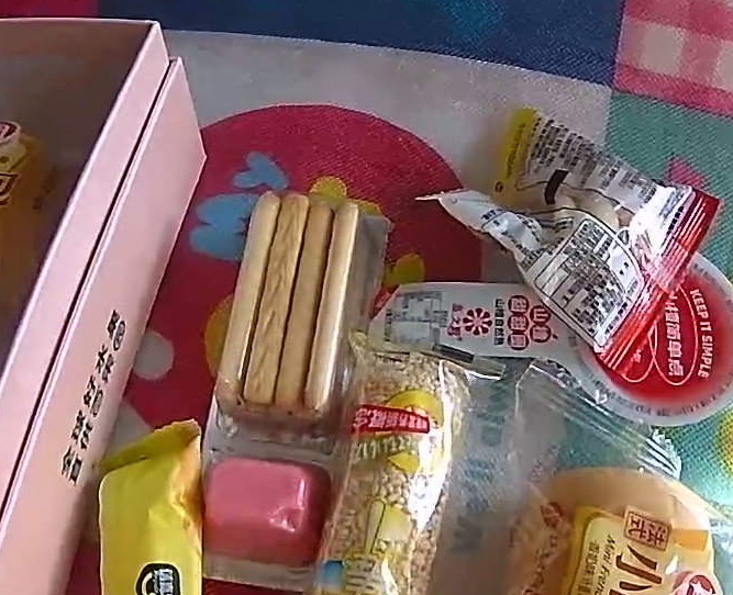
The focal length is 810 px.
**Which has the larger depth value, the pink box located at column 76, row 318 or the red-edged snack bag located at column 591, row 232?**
It would be the red-edged snack bag.

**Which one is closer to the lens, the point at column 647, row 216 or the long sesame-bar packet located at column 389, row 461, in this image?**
The long sesame-bar packet located at column 389, row 461 sits closer.

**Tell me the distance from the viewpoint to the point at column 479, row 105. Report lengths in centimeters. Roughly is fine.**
27 centimeters or so.

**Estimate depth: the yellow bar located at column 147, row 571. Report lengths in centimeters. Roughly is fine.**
The yellow bar located at column 147, row 571 sits about 19 centimeters away.

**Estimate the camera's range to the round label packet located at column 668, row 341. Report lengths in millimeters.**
It's 222 millimeters away.

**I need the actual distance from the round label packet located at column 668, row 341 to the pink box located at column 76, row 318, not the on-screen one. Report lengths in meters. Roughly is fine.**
Approximately 0.16 meters.

